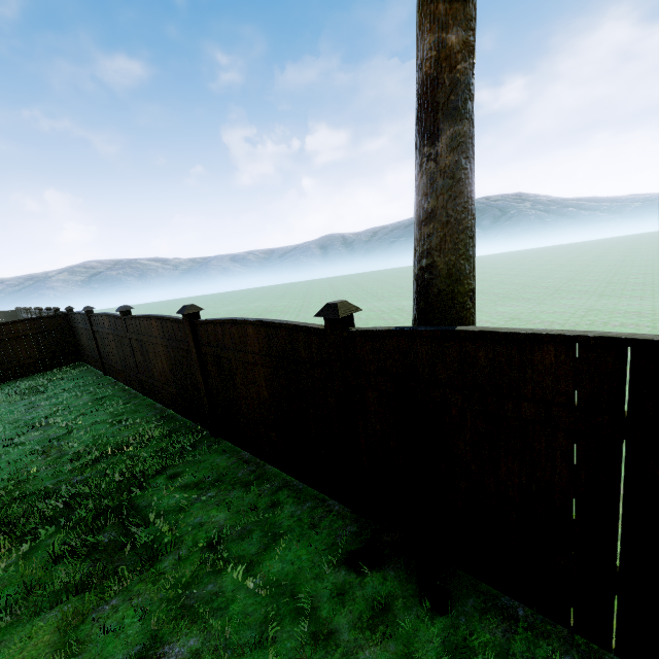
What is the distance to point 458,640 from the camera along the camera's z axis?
2254 millimetres

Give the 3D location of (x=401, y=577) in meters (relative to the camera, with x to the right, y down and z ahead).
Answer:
(0.58, 2.02, 2.69)

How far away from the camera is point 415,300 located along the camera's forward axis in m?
2.91

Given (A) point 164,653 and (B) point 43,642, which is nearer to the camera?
(A) point 164,653

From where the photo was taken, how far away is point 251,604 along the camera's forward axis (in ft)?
8.84

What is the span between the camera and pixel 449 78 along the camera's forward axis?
2.45 m

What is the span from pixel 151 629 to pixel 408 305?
15500 mm

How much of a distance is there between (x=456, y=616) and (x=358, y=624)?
72 centimetres

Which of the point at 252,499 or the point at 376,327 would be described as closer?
the point at 376,327

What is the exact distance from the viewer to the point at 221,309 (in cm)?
2723

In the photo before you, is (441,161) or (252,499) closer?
(441,161)

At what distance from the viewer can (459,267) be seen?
2643 millimetres

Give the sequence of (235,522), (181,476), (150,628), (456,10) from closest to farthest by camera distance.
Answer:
(456,10) → (150,628) → (235,522) → (181,476)

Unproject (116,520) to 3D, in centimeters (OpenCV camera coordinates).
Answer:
(-249, 224, 386)

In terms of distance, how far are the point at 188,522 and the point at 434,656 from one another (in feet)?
8.96

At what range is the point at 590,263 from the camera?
2452 cm

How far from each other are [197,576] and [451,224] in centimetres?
380

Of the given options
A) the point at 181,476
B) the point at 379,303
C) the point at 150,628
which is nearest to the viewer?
the point at 150,628

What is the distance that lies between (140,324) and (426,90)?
22.1ft

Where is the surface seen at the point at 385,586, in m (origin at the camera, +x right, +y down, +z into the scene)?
(0.46, 2.10, 2.69)

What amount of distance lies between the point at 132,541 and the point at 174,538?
1.57 feet

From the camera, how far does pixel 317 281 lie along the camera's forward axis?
4803 centimetres

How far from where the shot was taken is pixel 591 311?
1046 centimetres
